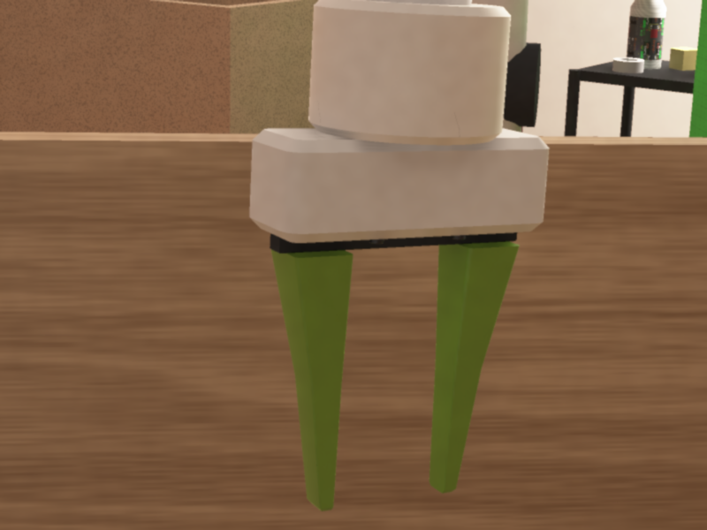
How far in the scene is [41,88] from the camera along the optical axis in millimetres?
1046

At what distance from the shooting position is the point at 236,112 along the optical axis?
96.0 cm

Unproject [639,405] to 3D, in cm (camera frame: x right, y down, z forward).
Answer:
(14.8, 7.3, 72.6)

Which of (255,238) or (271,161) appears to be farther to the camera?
(255,238)

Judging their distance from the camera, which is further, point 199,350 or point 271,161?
point 199,350

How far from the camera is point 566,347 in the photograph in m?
0.713

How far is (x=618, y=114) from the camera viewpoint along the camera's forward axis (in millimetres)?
4564

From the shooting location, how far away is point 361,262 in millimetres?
689

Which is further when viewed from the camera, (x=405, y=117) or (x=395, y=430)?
(x=395, y=430)

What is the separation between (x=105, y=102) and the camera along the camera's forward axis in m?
1.014

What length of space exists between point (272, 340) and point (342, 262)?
21.2 cm

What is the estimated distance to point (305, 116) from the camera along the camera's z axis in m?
1.032

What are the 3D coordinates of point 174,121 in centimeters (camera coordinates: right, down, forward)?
(-12.6, -10.1, 98.3)

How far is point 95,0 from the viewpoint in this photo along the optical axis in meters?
0.998

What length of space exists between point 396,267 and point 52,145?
176 mm

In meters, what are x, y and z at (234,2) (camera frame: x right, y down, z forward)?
(-0.110, -0.242, 1.291)

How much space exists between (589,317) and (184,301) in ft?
0.670

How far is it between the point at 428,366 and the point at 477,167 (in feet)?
0.739

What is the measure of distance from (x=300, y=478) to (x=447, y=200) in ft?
0.867

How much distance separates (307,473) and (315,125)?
0.423ft

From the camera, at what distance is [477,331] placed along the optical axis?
1.731 feet
